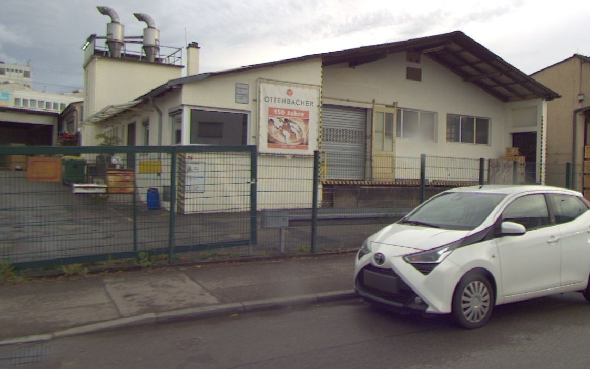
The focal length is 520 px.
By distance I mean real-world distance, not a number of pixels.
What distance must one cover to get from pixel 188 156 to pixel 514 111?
16.9 meters

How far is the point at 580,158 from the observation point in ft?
86.2

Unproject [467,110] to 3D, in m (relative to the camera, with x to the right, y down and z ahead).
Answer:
(8.08, -3.31, 23.98)

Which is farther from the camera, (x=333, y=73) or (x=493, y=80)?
(x=493, y=80)

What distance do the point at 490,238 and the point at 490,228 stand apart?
0.10m

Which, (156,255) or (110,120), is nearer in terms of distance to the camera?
(156,255)

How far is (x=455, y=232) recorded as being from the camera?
18.0 feet

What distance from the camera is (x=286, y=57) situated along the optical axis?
1639 centimetres

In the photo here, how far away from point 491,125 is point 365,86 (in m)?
7.73

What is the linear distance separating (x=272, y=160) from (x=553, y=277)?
37.4 feet

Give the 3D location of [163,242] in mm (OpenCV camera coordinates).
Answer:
(-1976, 843, 7888)

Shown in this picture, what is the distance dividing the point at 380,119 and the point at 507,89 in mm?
7518

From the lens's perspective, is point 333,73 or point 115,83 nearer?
point 333,73

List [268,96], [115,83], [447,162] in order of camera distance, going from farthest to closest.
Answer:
[115,83], [447,162], [268,96]

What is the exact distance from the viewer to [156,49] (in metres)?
30.5

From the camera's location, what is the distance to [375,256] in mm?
5800

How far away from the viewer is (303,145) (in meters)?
17.0

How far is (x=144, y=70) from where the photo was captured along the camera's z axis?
93.6 feet

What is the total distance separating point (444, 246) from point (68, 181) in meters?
4.94

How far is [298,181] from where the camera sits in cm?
1714

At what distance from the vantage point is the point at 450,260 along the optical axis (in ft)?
17.5

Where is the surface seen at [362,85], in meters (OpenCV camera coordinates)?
(2.73, -3.90, 20.91)

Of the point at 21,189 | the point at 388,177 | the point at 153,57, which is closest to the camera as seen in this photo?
the point at 21,189
